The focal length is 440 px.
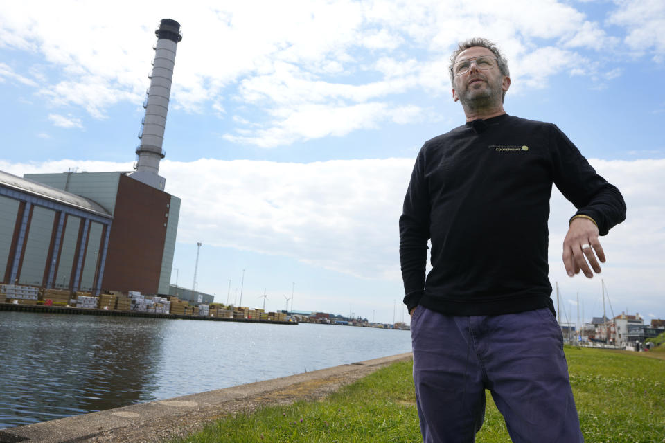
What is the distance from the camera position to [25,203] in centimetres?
5562

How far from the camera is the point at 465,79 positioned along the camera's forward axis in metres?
2.17

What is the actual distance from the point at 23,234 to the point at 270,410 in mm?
63238

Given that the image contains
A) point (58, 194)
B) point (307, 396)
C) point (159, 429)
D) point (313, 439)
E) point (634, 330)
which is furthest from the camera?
point (634, 330)

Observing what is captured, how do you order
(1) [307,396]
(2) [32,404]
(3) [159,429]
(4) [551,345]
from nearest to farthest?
1. (4) [551,345]
2. (3) [159,429]
3. (1) [307,396]
4. (2) [32,404]

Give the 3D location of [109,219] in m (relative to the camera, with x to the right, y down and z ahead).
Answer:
(-33.31, -0.26, 65.44)

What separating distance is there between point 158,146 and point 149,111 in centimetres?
656

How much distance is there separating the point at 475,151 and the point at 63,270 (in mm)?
70643

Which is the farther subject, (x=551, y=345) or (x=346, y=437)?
(x=346, y=437)

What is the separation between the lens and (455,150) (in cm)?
210

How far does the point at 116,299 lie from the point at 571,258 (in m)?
64.6

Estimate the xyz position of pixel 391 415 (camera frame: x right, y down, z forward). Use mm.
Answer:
(690, 2292, 5160)

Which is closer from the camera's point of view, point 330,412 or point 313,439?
point 313,439

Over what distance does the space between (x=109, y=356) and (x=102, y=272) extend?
52.3 meters

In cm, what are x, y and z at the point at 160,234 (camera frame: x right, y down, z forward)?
(-2907, 216, 7388)

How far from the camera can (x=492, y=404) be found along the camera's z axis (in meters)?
6.55

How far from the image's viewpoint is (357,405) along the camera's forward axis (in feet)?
19.4

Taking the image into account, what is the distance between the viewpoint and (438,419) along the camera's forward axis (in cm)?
177

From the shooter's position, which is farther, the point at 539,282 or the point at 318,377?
the point at 318,377

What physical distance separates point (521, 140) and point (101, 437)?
4.96 m

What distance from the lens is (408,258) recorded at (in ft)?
6.99

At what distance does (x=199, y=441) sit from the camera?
4.13 meters

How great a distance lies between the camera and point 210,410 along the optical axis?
19.8 ft
